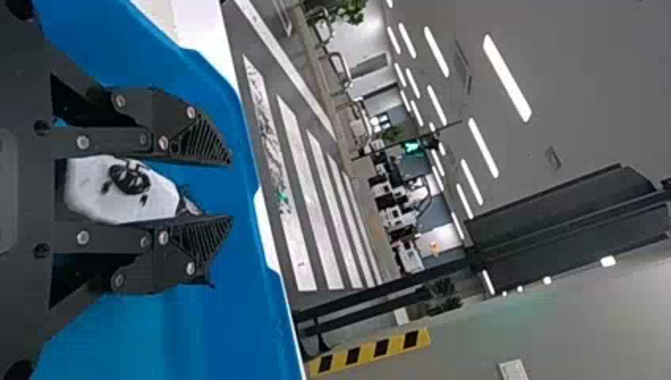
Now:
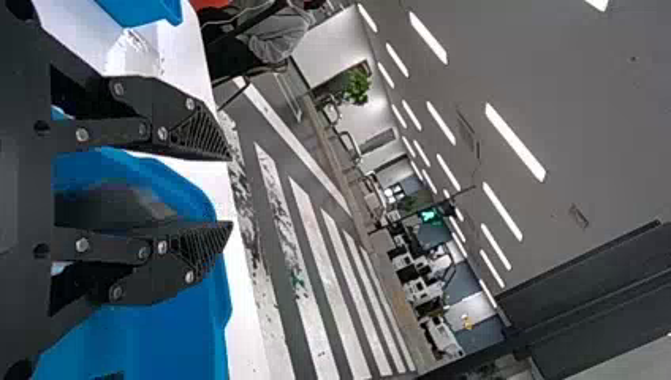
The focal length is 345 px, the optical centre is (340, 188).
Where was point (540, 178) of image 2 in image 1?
[525, 118]
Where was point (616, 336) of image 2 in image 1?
[561, 258]
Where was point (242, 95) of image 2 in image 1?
[231, 1]
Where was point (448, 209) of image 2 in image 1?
[432, 142]
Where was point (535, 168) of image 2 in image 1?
[522, 108]
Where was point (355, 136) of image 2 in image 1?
[346, 58]
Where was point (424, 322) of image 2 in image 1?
[396, 246]
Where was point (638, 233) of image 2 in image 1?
[601, 173]
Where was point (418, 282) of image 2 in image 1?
[394, 210]
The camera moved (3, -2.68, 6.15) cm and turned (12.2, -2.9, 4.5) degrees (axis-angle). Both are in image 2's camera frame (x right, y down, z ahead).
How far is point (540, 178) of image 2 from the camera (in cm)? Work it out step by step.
Same point in image 1: (525, 118)
Lens distortion: small
Without the rotation = (525, 118) rotated by (-12.2, 2.9, -4.5) degrees = (540, 176)
Disparity in y = 176 - 178 = -2 px, too small to triangulate
Depth: about 419.4 cm
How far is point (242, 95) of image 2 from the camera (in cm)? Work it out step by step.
Same point in image 1: (231, 1)
Lens distortion: small
Without the rotation = (231, 1) rotated by (-12.2, 2.9, -4.5) degrees = (248, 97)
Disparity in x = 248 - 242 = 6 px, too small to triangulate
Depth: about 384.0 cm
